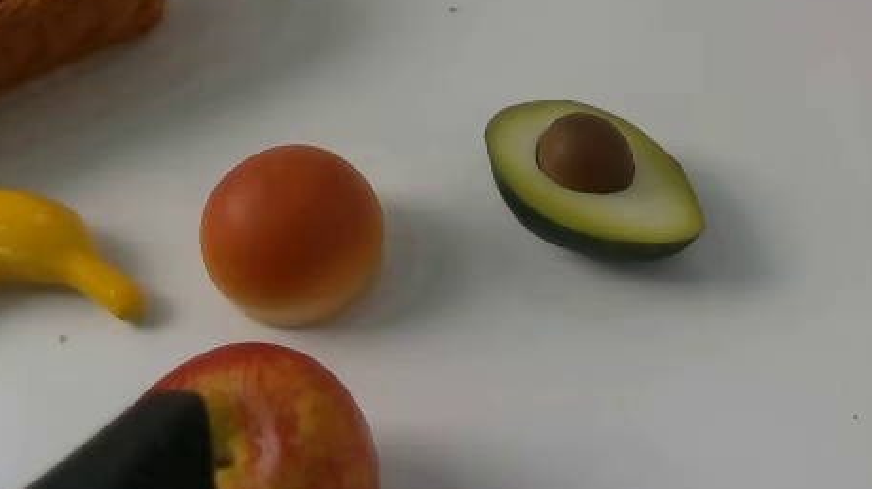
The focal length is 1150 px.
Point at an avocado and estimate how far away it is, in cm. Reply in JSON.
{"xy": [592, 177], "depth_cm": 42.4}
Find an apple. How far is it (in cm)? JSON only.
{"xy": [289, 453], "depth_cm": 32.3}
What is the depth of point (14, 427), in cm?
42.4
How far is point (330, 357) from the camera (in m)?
0.434
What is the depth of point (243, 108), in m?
0.521
